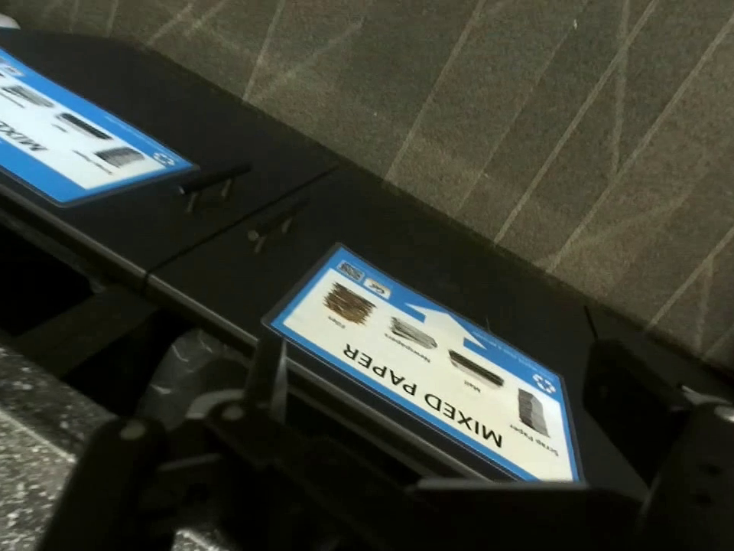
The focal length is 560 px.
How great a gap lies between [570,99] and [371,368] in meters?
0.691

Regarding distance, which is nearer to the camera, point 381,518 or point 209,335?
point 381,518

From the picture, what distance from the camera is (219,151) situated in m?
0.713

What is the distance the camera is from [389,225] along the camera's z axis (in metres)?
0.791

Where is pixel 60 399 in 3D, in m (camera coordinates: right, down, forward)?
(-0.149, 0.061, 0.264)

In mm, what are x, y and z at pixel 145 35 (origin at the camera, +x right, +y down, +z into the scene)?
(-424, -459, 1052)

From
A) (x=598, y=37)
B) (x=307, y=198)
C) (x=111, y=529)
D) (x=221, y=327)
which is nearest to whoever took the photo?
(x=111, y=529)

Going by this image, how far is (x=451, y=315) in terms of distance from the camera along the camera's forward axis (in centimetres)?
61.8

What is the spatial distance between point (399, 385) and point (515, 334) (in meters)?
0.258

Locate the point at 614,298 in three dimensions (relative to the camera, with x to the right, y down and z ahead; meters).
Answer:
(0.433, 0.041, 1.016)

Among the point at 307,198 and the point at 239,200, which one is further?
the point at 307,198

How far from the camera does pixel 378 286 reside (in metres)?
0.589

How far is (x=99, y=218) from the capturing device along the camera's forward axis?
439 millimetres

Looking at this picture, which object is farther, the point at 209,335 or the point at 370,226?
the point at 370,226

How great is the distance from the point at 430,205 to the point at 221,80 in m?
0.458

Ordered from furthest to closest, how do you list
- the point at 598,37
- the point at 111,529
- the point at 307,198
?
the point at 598,37
the point at 307,198
the point at 111,529

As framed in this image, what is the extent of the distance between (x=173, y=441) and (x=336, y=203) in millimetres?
666

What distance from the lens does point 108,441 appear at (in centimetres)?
9.7

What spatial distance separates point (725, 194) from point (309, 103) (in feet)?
2.332

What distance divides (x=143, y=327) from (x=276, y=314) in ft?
0.338

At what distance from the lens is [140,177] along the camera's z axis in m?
0.532

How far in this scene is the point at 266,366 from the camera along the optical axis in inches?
5.07

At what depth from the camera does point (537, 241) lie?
3.330 feet
